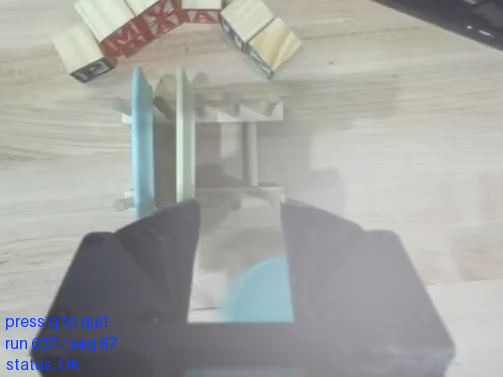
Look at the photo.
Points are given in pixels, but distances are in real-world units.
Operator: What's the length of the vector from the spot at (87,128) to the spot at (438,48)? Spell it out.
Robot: thirty centimetres
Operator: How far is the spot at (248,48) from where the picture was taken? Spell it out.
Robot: twenty-nine centimetres
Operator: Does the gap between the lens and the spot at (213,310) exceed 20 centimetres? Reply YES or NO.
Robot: YES
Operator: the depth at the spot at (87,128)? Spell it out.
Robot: thirty-one centimetres
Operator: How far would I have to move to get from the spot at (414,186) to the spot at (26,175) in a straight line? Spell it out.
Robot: thirty-two centimetres
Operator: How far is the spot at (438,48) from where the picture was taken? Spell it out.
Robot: thirty-two centimetres
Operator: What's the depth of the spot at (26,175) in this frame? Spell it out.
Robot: thirty-one centimetres
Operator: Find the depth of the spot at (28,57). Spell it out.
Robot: thirty centimetres
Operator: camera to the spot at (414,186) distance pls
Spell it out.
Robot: thirty-two centimetres
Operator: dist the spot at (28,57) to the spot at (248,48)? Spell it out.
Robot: eighteen centimetres
